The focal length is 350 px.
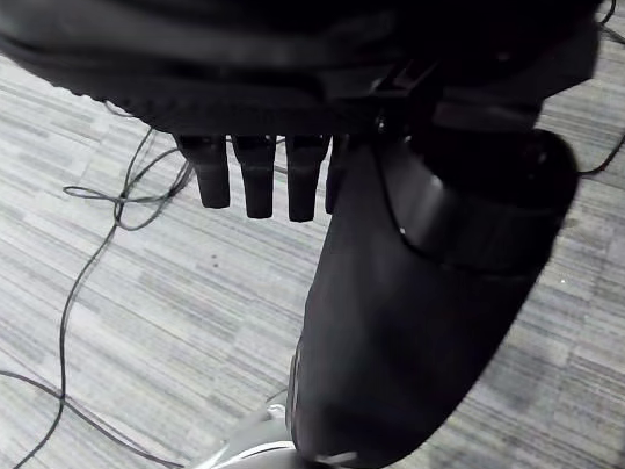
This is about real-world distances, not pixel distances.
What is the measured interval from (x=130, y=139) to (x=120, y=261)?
284 millimetres

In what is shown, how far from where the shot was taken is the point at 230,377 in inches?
24.60

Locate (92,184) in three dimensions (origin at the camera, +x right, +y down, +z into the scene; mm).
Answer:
(-495, -113, 790)

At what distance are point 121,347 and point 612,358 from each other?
0.833 meters

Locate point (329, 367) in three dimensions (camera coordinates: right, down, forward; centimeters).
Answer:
(0.7, 5.5, 14.3)

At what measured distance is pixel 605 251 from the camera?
0.568m

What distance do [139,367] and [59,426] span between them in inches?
7.34

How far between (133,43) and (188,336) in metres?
0.683

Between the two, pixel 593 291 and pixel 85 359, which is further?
pixel 85 359

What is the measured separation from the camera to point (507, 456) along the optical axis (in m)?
0.507

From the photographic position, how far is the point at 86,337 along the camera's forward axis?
2.272 ft

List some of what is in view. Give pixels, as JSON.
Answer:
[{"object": "grey plank floor", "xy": [11, 308]}]

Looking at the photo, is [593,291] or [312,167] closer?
[312,167]

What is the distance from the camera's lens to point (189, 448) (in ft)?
1.982

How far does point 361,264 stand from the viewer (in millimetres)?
85

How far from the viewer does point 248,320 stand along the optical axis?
2.129ft

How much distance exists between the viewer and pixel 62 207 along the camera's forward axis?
78.8 centimetres

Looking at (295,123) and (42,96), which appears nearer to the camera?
(295,123)
